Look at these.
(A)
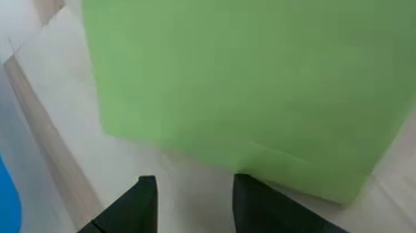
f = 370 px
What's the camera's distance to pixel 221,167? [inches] About 4.7 in
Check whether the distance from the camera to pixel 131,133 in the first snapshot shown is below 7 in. Yes
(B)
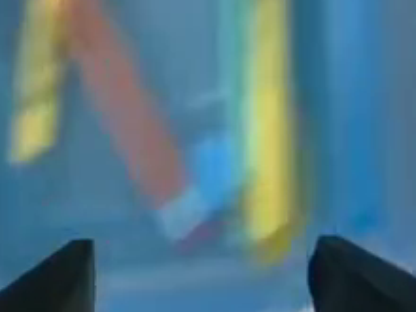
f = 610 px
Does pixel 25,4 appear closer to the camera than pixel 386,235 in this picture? Yes
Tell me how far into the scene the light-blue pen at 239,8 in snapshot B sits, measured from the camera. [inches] About 8.4 in
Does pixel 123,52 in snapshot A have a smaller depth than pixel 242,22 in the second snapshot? Yes
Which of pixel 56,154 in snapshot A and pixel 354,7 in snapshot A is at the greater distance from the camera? Pixel 56,154 in snapshot A
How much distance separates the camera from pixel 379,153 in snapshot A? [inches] About 3.8 in
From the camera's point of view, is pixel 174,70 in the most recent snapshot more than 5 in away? Yes
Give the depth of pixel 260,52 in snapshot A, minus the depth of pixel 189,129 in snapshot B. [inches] -5.1 in
